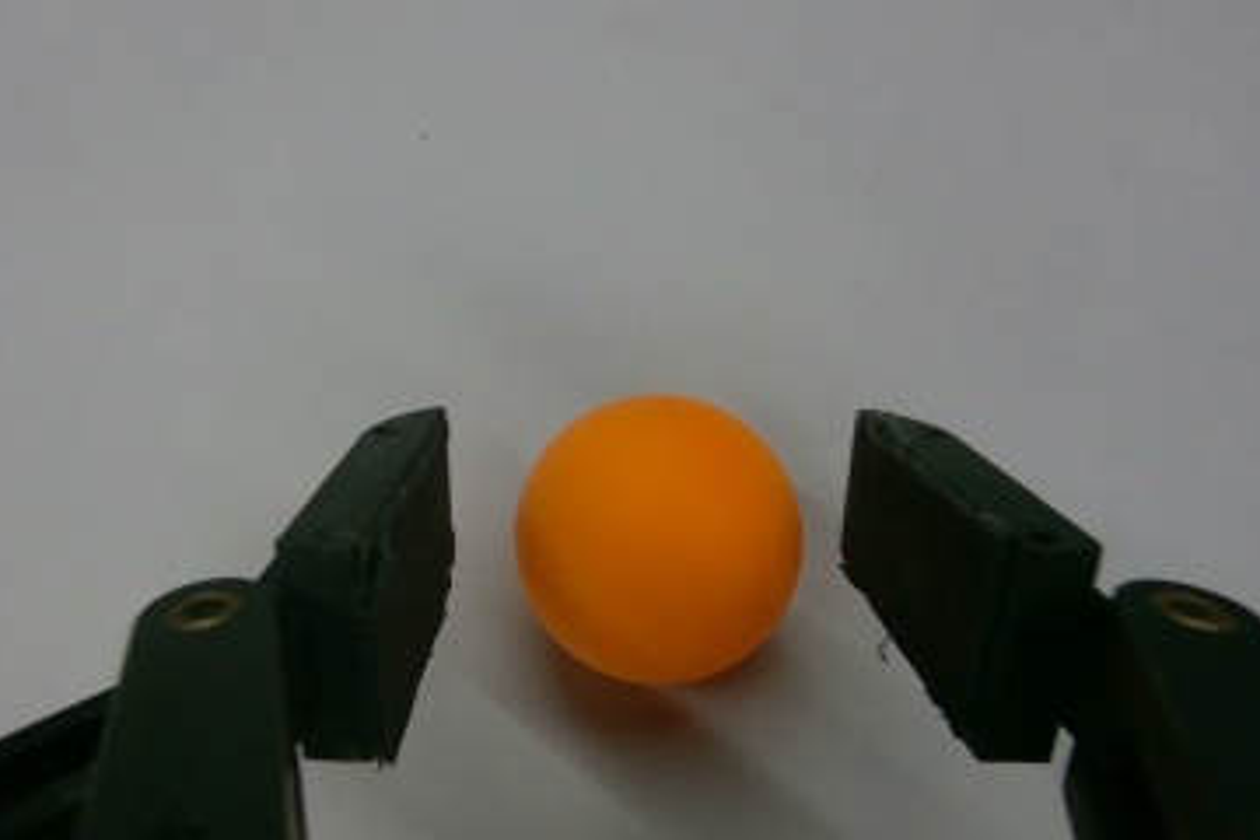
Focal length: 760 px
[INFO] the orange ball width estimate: 4 centimetres
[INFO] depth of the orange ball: 9 centimetres
